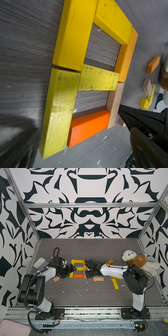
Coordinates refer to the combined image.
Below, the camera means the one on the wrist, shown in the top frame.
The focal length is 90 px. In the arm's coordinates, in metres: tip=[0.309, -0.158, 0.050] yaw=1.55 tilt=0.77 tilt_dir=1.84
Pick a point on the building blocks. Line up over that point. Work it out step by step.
Building blocks: pixel (60, 104)
Spot straight below the gripper: (69, 122)
Error right in the picture ≈ -0.011 m
Error up in the picture ≈ 0.026 m
Picture right, in the arm's axes = (cos(yaw), sin(yaw)) = (cos(1.55), sin(1.55)) = (0.021, 1.000)
Picture up, in the arm's axes = (-sin(yaw), cos(yaw)) = (-1.000, 0.021)
Move = error right × picture right + error up × picture up = -0.011 × (0.021, 1.000) + 0.026 × (-1.000, 0.021) = (-0.026, -0.010) m
New position = tip + move = (0.309, -0.158) + (-0.026, -0.010) = (0.283, -0.168) m
Length of the move = √((-0.026)² + (-0.010)²) = 0.028 m
Lined up before moving (within 0.02 m)? 0.028 ≥ 0.02, so no
